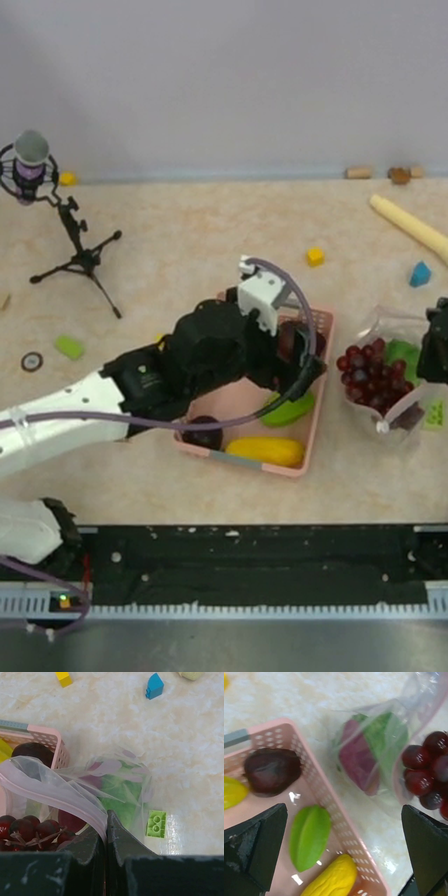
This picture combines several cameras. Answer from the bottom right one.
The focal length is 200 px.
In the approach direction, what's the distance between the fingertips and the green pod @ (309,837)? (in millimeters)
Around 45 millimeters to go.
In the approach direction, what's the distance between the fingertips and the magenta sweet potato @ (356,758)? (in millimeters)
Around 117 millimeters to go.
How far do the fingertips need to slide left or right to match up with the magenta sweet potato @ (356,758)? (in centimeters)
About 1.9 centimeters right, I think.
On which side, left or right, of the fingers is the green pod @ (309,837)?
It's left for the green pod @ (309,837).
